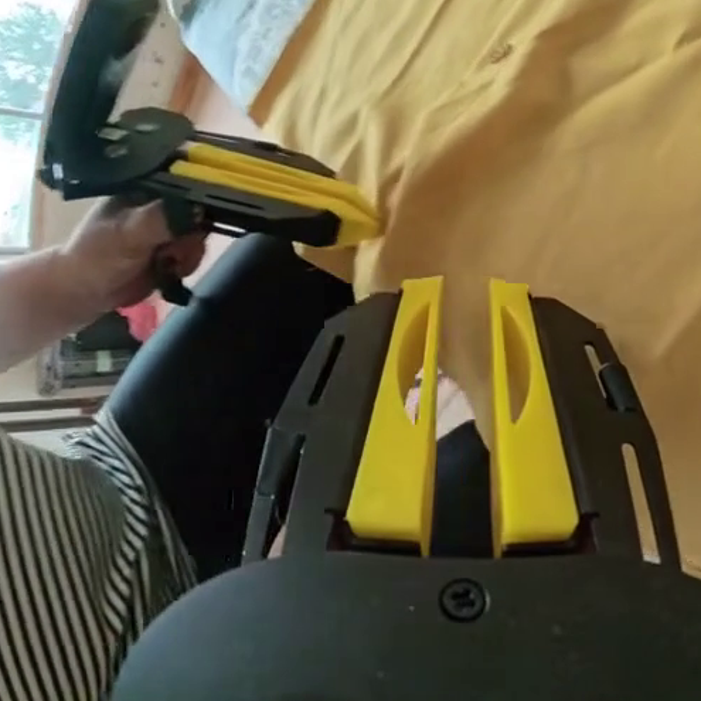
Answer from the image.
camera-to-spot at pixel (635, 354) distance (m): 0.166
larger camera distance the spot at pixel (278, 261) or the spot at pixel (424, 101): spot at pixel (278, 261)
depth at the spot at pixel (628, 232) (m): 0.162
